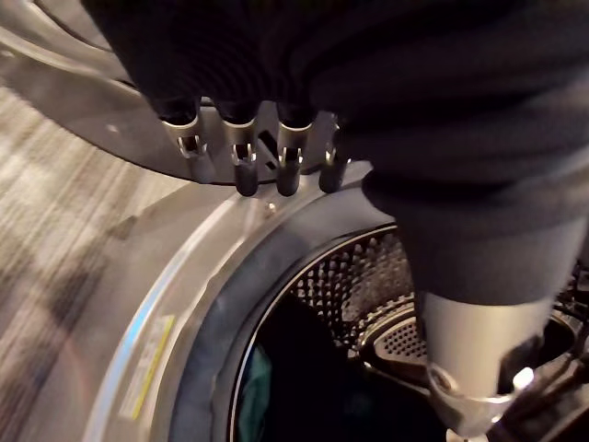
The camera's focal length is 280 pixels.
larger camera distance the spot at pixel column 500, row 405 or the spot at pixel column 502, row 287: spot at pixel column 500, row 405
